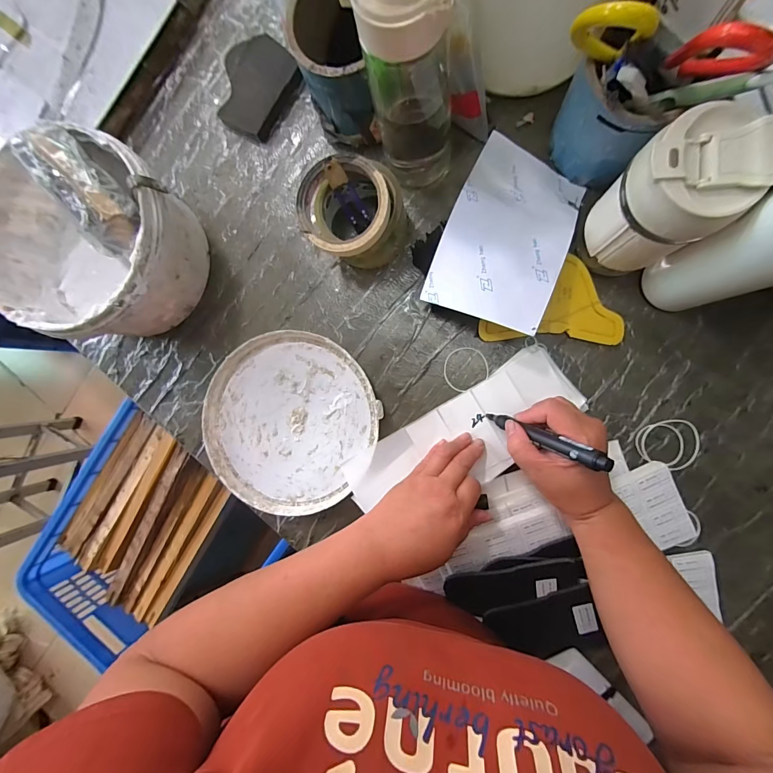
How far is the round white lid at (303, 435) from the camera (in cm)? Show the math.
Edges: (292, 330), (292, 517)
Real size ≈ 22.7 cm
Size in the image = 517 - 330 = 187 px
Focal length ≈ 360 px
Depth = focal length × real size / size in the image = 360 × 22.7 / 187 = 43.7 cm
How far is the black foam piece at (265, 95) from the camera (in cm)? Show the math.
Edges: (282, 45), (226, 127)
Real size ≈ 11.9 cm
Size in the image = √((282 - 226)² + (127 - 45)²) = 99 px
Depth = focal length × real size / size in the image = 360 × 11.9 / 99 = 43.3 cm
